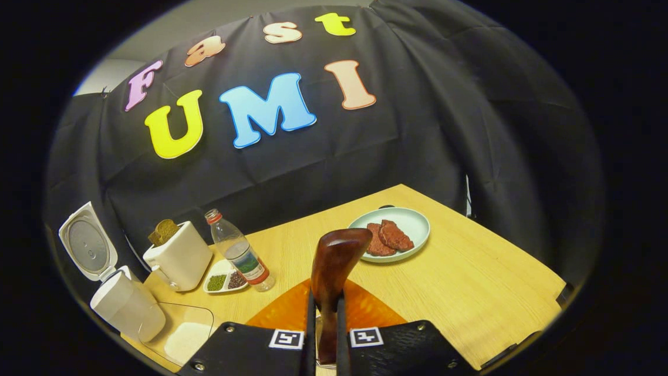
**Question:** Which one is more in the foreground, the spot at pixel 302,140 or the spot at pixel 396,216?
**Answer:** The spot at pixel 396,216, it seems.

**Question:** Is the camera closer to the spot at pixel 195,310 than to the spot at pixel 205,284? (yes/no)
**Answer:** yes

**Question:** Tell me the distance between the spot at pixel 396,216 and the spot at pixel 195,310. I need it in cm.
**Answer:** Approximately 62.0 cm.

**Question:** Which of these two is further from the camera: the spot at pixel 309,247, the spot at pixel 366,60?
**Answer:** My answer is the spot at pixel 366,60.

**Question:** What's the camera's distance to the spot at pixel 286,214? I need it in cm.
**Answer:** Approximately 86.0 cm.

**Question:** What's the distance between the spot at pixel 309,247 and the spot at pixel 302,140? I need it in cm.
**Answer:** My estimate is 52.6 cm.

